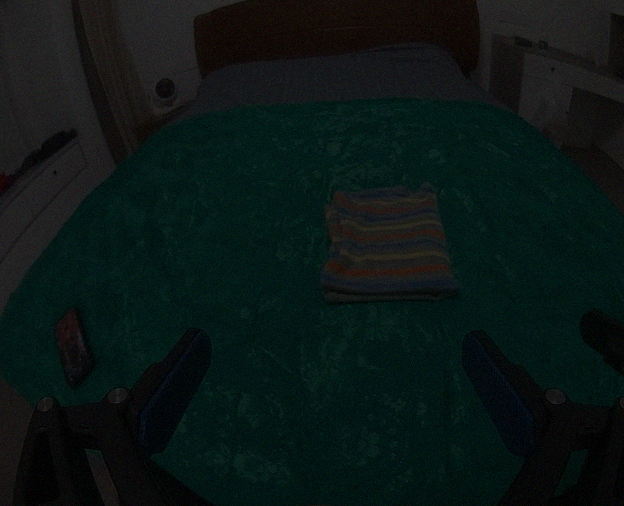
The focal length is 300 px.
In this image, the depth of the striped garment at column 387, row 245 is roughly 17.0 inches.
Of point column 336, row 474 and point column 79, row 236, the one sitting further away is point column 79, row 236.
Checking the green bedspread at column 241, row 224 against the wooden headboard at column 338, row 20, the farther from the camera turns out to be the wooden headboard.
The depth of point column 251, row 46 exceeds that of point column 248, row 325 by 45.4 inches.
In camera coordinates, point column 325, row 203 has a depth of 22.1 inches.
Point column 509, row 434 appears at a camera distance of 2.5 inches.
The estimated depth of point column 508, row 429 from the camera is 2.5 inches.
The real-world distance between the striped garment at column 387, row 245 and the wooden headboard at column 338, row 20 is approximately 66.8 inches.
